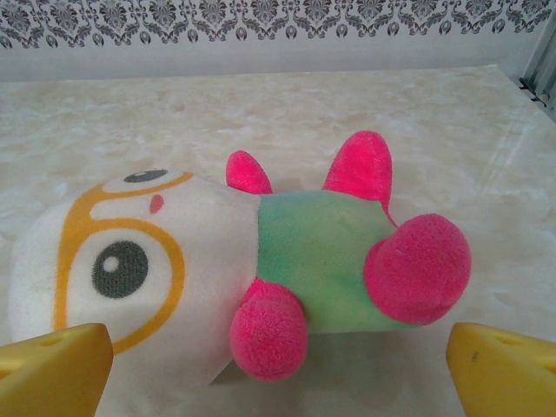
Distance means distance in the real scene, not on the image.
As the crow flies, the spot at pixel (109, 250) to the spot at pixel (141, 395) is 53 mm.
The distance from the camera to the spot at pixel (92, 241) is 130 mm.
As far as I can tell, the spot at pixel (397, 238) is 130 mm from the camera.
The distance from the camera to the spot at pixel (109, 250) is 127 mm.
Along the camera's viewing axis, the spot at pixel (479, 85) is 377 mm out.
